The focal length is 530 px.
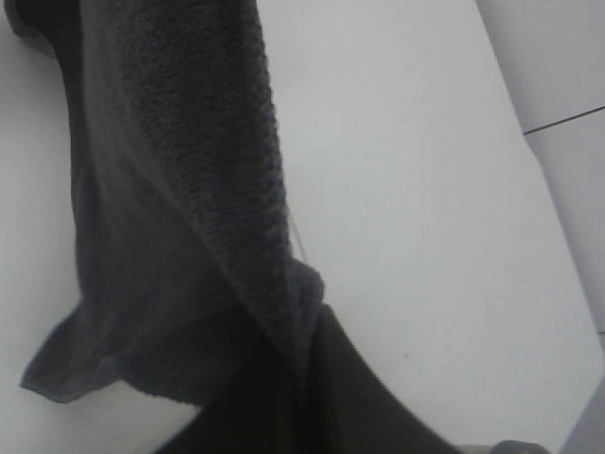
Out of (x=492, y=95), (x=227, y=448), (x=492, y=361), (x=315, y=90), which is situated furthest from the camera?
(x=492, y=95)

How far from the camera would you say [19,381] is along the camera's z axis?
0.34m

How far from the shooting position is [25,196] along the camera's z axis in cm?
34.8

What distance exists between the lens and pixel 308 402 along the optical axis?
3.78 inches

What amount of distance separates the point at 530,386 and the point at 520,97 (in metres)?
0.45

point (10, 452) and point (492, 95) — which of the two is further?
point (492, 95)

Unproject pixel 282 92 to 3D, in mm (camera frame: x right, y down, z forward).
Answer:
(-19, -128, 507)

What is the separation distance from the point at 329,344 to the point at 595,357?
37.28 inches

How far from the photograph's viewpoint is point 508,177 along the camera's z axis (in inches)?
30.93

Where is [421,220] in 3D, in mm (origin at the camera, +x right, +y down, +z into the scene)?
(140, -8, 631)

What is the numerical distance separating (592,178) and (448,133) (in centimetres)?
32.5

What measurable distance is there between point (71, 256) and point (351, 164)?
0.30 metres

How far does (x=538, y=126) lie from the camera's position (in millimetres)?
889

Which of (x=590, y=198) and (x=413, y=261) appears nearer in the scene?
(x=413, y=261)

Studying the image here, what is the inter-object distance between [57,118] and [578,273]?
85.7cm

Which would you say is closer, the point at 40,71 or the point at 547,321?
the point at 40,71

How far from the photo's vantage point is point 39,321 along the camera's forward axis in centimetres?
34.6

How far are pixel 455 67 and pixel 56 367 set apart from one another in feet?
2.03

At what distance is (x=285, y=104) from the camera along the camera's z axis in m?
0.51

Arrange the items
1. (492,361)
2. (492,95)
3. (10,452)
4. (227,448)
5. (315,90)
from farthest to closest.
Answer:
(492,95)
(492,361)
(315,90)
(10,452)
(227,448)

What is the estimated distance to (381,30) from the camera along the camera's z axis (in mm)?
633

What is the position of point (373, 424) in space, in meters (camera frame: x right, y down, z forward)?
(0.010, 0.027, 0.074)

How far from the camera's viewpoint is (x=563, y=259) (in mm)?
868
